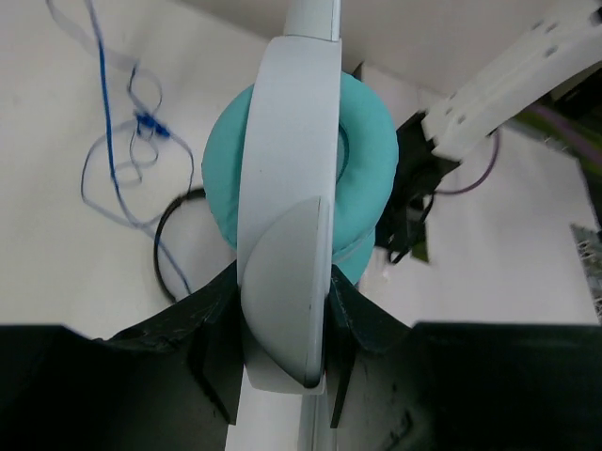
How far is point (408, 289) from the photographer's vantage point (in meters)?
0.53

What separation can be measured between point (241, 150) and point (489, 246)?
0.63 m

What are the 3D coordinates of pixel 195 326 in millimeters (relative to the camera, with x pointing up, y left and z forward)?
(-21, 22, 78)

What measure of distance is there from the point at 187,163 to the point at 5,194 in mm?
197

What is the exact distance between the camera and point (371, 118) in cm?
13.6

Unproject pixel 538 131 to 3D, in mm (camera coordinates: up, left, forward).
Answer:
(239, -579, 892)

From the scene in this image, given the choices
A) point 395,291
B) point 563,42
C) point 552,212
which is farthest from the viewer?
point 552,212

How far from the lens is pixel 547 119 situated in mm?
918

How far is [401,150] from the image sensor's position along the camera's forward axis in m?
0.48

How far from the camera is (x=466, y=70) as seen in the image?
0.72 m

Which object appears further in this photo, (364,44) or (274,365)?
(364,44)

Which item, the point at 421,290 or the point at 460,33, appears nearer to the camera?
the point at 421,290

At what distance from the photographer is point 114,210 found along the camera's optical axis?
422 millimetres

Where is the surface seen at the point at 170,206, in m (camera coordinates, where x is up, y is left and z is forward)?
(0.027, 0.153, 0.434)

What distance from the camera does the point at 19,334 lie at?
0.113 feet

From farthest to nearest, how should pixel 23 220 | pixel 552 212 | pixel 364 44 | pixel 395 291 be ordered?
pixel 552 212
pixel 364 44
pixel 395 291
pixel 23 220

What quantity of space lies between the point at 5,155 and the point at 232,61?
34.8cm

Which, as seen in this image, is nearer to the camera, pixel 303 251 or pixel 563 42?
pixel 303 251

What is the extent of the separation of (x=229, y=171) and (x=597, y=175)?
1112 millimetres

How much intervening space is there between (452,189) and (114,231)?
554 millimetres

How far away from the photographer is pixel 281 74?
114mm

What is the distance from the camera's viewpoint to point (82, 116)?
45.8 cm

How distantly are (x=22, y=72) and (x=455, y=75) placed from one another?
71.6cm
